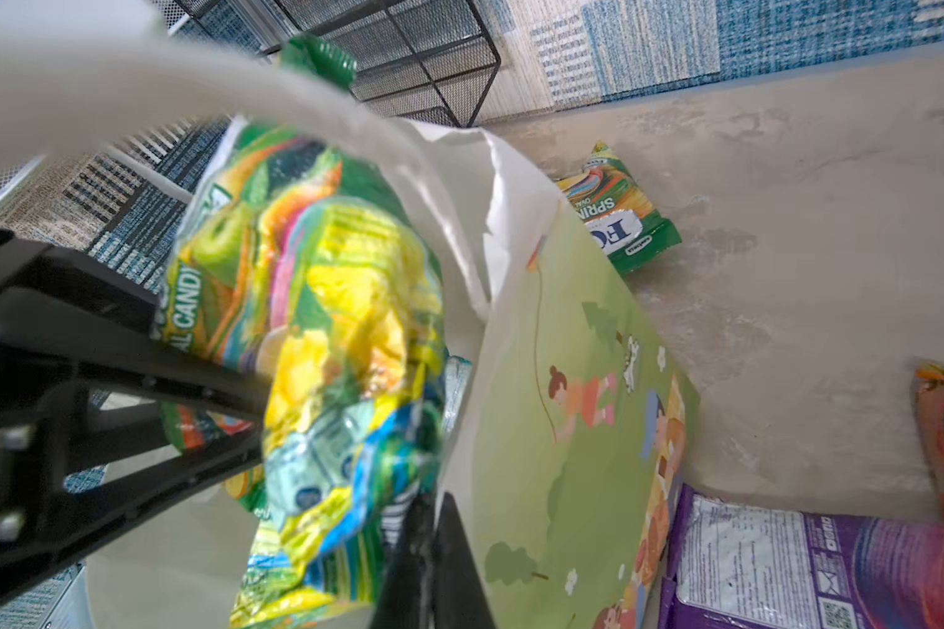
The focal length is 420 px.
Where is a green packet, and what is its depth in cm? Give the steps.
Location: (621, 217)
Edge pixels: (583, 167), (653, 257)
Span in the image = sqrt((653 - 583)^2 + (257 - 167)^2) = 114 px
True span: about 10.5 cm
Depth = focal length * true span / span in the image = 420 * 10.5 / 114 = 38.7 cm
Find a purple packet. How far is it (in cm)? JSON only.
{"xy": [783, 585], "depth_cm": 21.1}
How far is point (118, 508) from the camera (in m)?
0.109
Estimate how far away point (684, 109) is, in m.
0.452
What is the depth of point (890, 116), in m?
0.334
